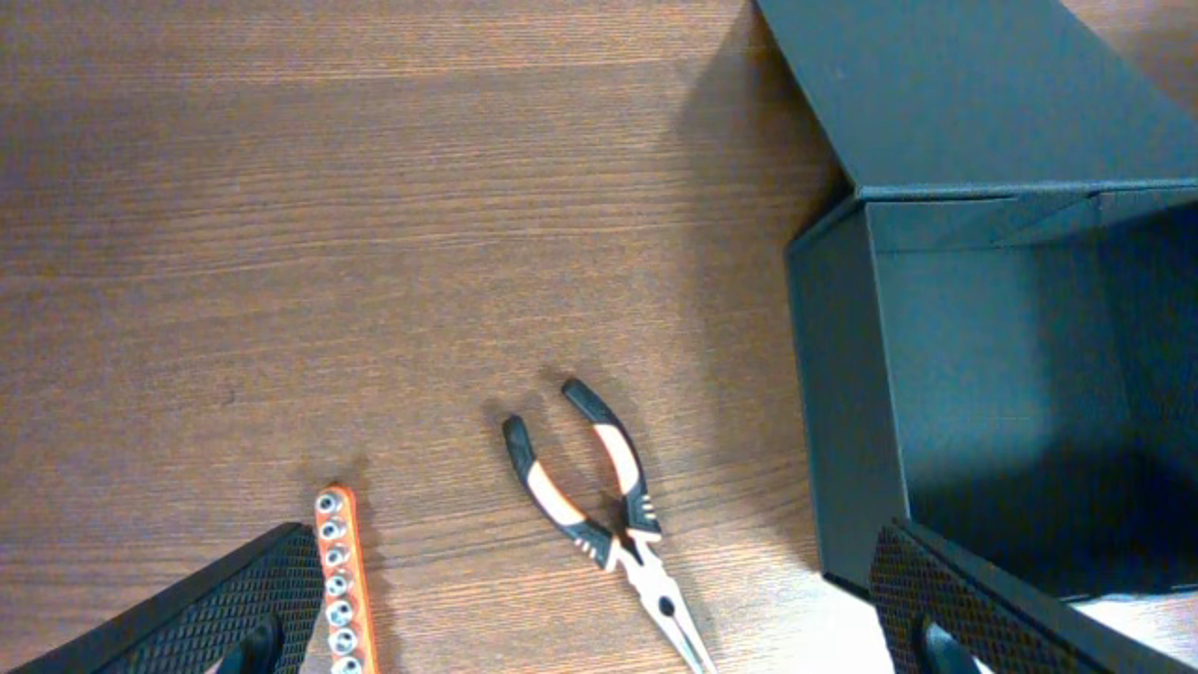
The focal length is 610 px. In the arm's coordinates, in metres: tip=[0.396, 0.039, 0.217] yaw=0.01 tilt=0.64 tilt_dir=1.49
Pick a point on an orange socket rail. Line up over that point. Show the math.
Orange socket rail: pixel (339, 542)
Going straight down, the gripper lands at: (567, 480)
Gap right in the picture ≈ -0.110 m
Gap up in the picture ≈ -0.030 m
Picture right, in the arm's axes = (cos(yaw), sin(yaw)) = (cos(0.01), sin(0.01)) = (1.000, 0.010)
Picture up, in the arm's axes = (-sin(yaw), cos(yaw)) = (-0.010, 1.000)
Move = gap right × picture right + gap up × picture up = -0.110 × (1.000, 0.010) + (-0.030) × (-0.010, 1.000) = (-0.110, -0.031) m
Goal = tip + move = (0.396, 0.039) + (-0.110, -0.031) = (0.286, 0.008) m
Distance to move = √((-0.110)² + (-0.031)²) = 0.114 m
Lined up to begin with (within 0.02 m)? 0.114 ≥ 0.02, so no
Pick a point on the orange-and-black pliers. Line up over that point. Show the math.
Orange-and-black pliers: pixel (618, 549)
Going straight down, the gripper lands at: (567, 480)
Gap right in the picture ≈ 0.026 m
Gap up in the picture ≈ -0.033 m
Picture right, in the arm's axes = (cos(yaw), sin(yaw)) = (cos(0.01), sin(0.01)) = (1.000, 0.010)
Picture up, in the arm's axes = (-sin(yaw), cos(yaw)) = (-0.010, 1.000)
Move = gap right × picture right + gap up × picture up = 0.026 × (1.000, 0.010) + (-0.033) × (-0.010, 1.000) = (0.026, -0.033) m
Goal = tip + move = (0.396, 0.039) + (0.026, -0.033) = (0.422, 0.006) m
Distance to move = √(0.026² + (-0.033)²) = 0.042 m
Lined up to begin with (within 0.02 m)? 0.042 ≥ 0.02, so no
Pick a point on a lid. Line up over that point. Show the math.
Lid: pixel (976, 100)
Going straight down, the gripper lands at: (567, 480)
Gap right in the picture ≈ 0.207 m
Gap up in the picture ≈ 0.196 m
Picture right, in the arm's axes = (cos(yaw), sin(yaw)) = (cos(0.01), sin(0.01)) = (1.000, 0.010)
Picture up, in the arm's axes = (-sin(yaw), cos(yaw)) = (-0.010, 1.000)
Move = gap right × picture right + gap up × picture up = 0.207 × (1.000, 0.010) + 0.196 × (-0.010, 1.000) = (0.205, 0.198) m
Goal = tip + move = (0.396, 0.039) + (0.205, 0.198) = (0.601, 0.237) m
Distance to move = √(0.205² + 0.198²) = 0.285 m
Lined up to begin with (within 0.02 m)? 0.285 ≥ 0.02, so no
